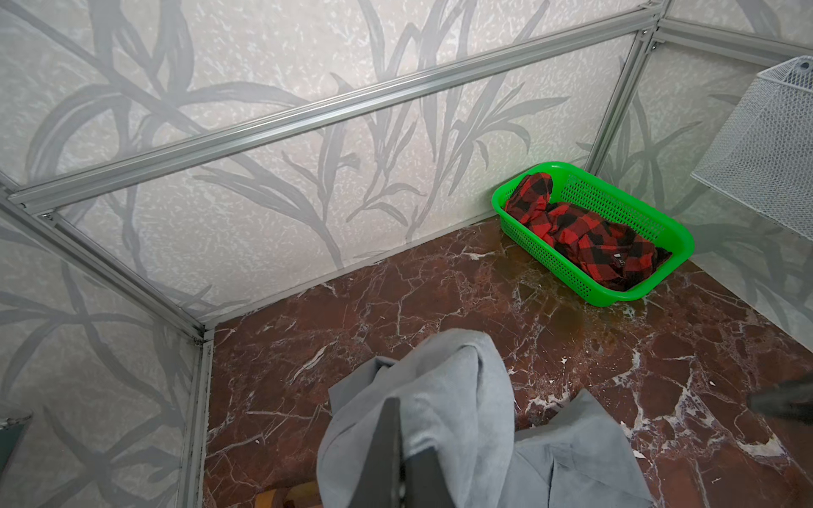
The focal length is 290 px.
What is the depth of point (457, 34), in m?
0.52
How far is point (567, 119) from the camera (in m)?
0.75
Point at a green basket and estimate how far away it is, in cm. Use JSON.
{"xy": [580, 189], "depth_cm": 76.2}
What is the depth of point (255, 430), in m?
0.55
